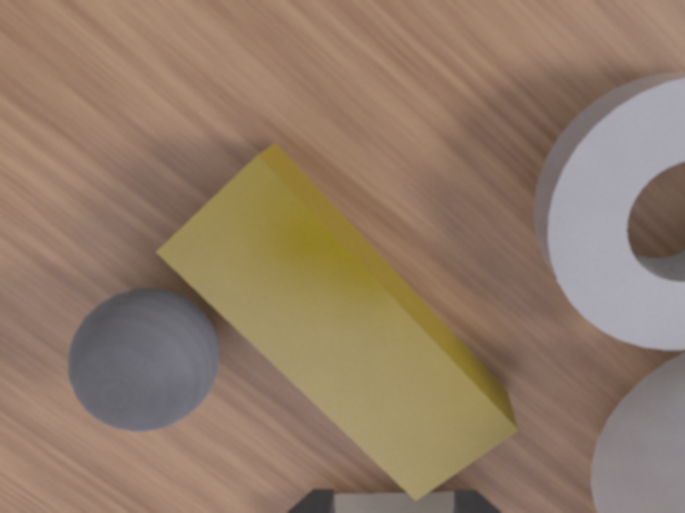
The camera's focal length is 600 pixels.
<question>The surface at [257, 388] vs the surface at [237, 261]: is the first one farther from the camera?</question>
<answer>Yes.</answer>
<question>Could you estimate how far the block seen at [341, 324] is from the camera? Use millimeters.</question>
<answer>163 millimeters.</answer>
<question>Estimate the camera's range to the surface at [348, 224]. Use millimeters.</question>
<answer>173 millimeters.</answer>
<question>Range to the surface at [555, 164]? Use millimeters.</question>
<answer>152 millimeters.</answer>
